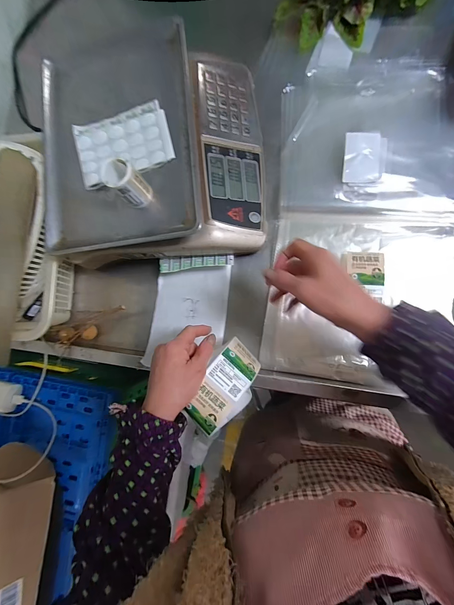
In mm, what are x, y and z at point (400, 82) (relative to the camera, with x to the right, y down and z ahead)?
(291, -370, 439)

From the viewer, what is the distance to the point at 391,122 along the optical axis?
1.427ft

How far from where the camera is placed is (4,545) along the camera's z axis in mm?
375

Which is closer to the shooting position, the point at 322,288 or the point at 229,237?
the point at 322,288

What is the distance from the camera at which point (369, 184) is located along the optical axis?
0.43 meters

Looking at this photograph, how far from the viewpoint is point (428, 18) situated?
1.463 feet

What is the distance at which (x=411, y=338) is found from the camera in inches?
9.32

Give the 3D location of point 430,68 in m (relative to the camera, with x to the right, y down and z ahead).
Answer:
(0.340, -0.390, 0.437)

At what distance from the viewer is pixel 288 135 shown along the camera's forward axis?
469 millimetres

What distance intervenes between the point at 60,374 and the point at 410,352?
1.834 ft

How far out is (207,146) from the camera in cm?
41.5

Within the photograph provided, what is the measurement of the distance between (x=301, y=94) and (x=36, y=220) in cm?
51.3

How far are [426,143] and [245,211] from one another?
0.32 meters

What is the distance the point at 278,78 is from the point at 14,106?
571 mm

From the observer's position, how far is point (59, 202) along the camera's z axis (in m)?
0.41

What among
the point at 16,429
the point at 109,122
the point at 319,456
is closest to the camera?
the point at 319,456

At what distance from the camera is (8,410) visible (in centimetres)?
43.7

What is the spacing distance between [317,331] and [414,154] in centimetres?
32.8

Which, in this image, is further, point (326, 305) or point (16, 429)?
point (16, 429)

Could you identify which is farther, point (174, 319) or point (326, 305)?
point (174, 319)

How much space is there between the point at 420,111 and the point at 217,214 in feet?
1.25

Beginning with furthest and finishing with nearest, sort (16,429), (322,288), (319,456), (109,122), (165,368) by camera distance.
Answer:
(16,429), (109,122), (319,456), (165,368), (322,288)

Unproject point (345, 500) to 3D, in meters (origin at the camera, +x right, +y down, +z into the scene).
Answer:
(0.101, 0.170, 0.222)
